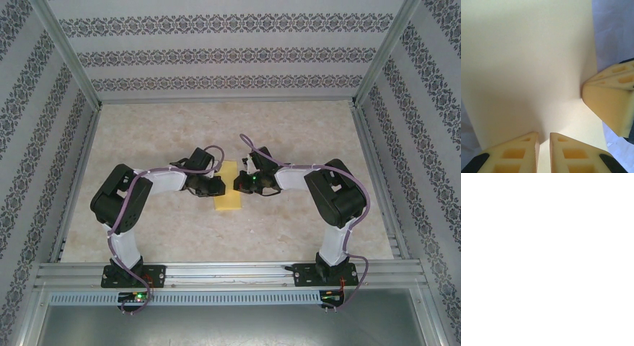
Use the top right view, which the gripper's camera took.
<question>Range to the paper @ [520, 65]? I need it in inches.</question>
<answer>Roughly 3.1 inches</answer>
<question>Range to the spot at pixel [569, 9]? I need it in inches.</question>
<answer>Roughly 3.6 inches</answer>
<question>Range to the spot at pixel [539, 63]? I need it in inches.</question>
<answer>Roughly 3.4 inches</answer>
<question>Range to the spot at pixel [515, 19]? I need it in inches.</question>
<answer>Roughly 2.9 inches</answer>
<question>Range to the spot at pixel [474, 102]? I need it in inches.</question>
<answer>Roughly 2.7 inches</answer>
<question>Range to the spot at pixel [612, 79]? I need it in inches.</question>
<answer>Roughly 3.7 inches</answer>
